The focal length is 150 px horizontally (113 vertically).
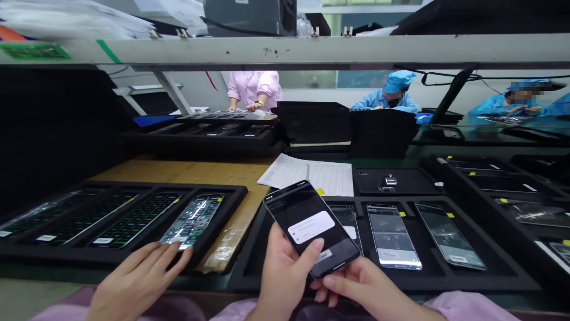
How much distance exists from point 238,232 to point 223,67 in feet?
3.481

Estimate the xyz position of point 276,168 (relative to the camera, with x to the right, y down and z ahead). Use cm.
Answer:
(-2.7, 3.7, 55.8)

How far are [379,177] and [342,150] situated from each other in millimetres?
215

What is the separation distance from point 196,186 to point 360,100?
1.520m

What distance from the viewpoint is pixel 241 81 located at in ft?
4.346

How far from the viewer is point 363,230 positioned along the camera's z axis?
0.992 feet

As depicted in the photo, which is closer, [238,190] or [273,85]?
[238,190]

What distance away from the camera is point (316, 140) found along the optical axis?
58.3cm

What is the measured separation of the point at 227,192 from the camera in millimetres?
450

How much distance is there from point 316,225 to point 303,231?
0.065 ft

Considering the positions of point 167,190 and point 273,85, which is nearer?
point 167,190

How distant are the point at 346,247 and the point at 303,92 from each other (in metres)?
1.658

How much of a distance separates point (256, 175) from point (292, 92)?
1371mm

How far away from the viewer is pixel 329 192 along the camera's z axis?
1.433ft

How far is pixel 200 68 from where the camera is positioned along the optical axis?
3.121ft

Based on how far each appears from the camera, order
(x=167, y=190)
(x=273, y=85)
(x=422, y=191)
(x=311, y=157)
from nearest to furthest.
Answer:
1. (x=422, y=191)
2. (x=167, y=190)
3. (x=311, y=157)
4. (x=273, y=85)

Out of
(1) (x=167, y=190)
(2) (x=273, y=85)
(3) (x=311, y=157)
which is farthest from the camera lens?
(2) (x=273, y=85)

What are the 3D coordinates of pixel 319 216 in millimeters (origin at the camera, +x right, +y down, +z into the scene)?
(50, 108, 212)

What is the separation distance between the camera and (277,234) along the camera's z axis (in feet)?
0.699

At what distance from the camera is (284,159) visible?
613 mm

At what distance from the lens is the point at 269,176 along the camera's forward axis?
0.510 metres

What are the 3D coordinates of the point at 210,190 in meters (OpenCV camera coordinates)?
(-0.199, 0.109, 0.466)

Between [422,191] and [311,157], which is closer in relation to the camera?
[422,191]
